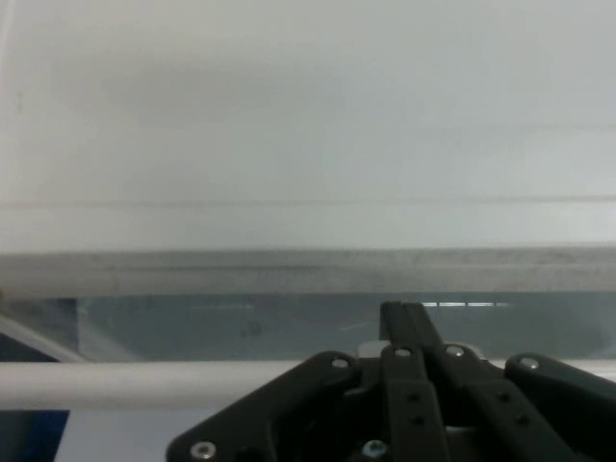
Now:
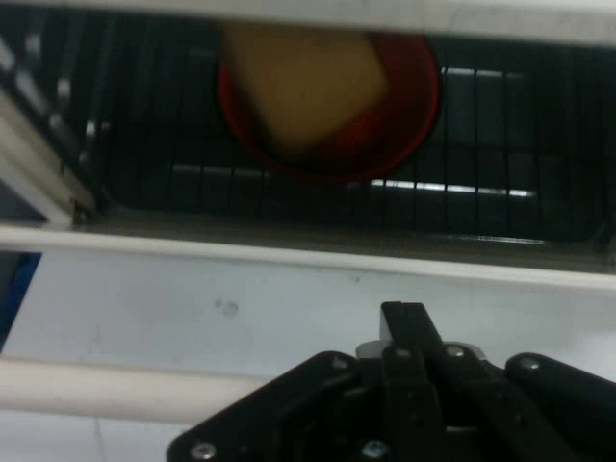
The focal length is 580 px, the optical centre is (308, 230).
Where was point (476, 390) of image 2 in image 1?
on the gripper
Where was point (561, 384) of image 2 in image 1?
on the gripper
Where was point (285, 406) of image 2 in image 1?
on the gripper
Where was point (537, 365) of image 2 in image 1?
on the gripper
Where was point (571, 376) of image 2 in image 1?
on the gripper
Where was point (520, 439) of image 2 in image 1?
on the gripper
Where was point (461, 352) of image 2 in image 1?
on the gripper
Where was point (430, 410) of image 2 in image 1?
on the gripper
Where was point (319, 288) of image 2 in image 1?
hidden
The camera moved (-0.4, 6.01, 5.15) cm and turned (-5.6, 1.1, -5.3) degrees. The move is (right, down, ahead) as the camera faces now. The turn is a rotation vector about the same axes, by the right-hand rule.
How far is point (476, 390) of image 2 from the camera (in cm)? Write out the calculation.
Match in image 1: it moves with the camera, so can't triangulate
Depth by eye ≈ 11.3 cm
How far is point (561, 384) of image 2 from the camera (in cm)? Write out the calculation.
Match in image 1: it moves with the camera, so can't triangulate
Depth by eye ≈ 12.7 cm
